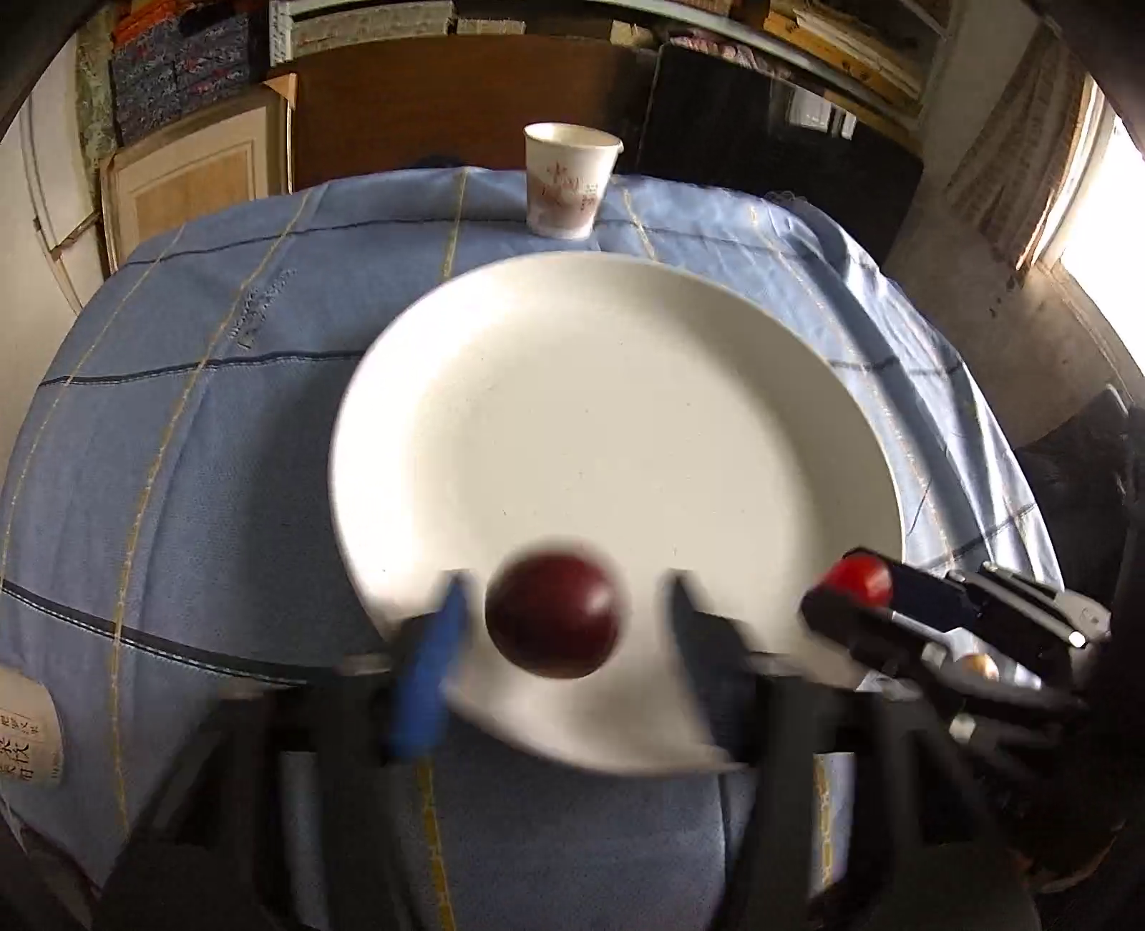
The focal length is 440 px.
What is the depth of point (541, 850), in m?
0.11
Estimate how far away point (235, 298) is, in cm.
23.1
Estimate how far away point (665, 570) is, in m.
0.17
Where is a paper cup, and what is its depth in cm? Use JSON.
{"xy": [570, 160], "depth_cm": 24.9}
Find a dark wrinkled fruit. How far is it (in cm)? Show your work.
Location: (554, 609)
Opposite edges: (485, 614), (622, 614)
Apparent span = 622 - 485 = 137 px
Actual span ~ 3.4 cm
Distance = focal length * actual span / apparent span = 440 * 3.4 / 137 = 10.9 cm
